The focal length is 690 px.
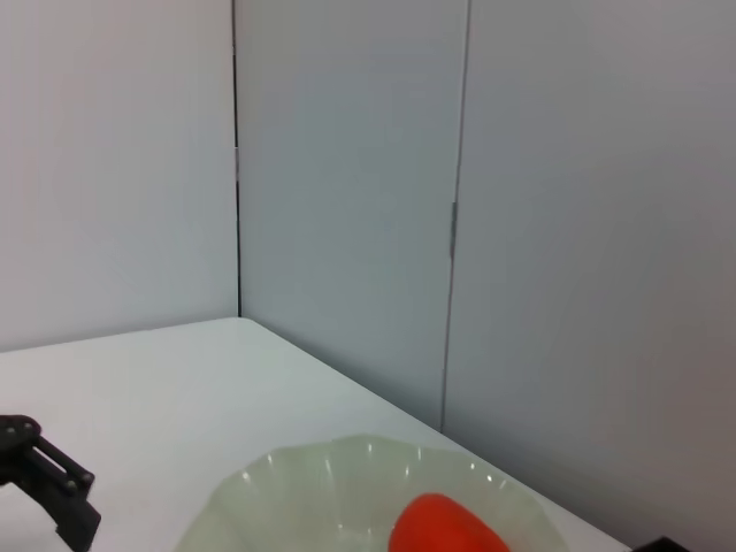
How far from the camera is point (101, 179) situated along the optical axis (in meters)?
0.835

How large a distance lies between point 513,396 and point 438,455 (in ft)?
0.434

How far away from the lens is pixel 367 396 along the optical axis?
72.4 cm

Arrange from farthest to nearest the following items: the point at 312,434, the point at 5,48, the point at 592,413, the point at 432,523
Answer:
the point at 5,48 > the point at 312,434 > the point at 592,413 > the point at 432,523

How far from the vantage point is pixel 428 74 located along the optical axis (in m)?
0.633

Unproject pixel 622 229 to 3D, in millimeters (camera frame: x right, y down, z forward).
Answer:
(177, -35, 500)

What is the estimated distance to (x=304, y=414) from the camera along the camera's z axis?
67.6 centimetres

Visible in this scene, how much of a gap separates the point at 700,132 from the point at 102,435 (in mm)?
534

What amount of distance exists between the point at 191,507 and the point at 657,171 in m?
0.409

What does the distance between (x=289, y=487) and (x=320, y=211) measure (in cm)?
39.3

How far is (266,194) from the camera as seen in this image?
35.14 inches

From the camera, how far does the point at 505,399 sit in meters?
0.614

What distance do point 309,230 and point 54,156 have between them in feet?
0.979

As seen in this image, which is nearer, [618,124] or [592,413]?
[618,124]

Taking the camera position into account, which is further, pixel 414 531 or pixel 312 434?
pixel 312 434

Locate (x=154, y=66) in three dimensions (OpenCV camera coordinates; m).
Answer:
(-0.263, -0.253, 0.838)

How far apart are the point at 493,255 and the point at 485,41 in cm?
17.7

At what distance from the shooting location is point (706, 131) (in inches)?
17.50

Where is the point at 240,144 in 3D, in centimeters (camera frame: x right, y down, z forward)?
(-17.8, -17.7, 92.5)

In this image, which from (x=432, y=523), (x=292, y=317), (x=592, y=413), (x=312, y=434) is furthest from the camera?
(x=292, y=317)

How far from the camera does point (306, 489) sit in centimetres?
48.2

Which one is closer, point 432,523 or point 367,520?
point 432,523

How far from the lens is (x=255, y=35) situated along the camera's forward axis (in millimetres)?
855
